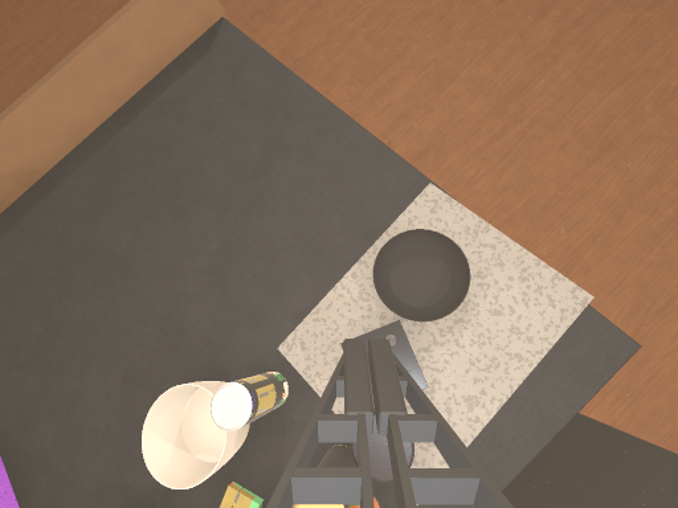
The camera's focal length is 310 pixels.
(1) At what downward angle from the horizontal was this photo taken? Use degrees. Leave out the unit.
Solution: 71
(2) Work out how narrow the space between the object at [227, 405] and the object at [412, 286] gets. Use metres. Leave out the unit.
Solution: 0.192
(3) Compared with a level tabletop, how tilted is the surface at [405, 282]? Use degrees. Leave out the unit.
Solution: 0
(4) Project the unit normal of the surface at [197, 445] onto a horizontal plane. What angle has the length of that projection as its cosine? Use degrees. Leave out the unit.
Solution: 90
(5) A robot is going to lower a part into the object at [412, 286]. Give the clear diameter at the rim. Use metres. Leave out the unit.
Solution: 0.139
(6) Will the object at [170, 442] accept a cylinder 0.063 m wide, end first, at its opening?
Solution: Yes
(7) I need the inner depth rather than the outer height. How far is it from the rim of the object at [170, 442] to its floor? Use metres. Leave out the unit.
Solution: 0.072
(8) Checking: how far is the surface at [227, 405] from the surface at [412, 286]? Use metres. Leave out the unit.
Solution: 0.303
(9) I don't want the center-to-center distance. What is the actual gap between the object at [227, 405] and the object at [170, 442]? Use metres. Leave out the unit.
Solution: 0.014
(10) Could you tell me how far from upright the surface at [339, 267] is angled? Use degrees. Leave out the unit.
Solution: 90
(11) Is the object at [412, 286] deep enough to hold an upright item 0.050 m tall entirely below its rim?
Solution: No
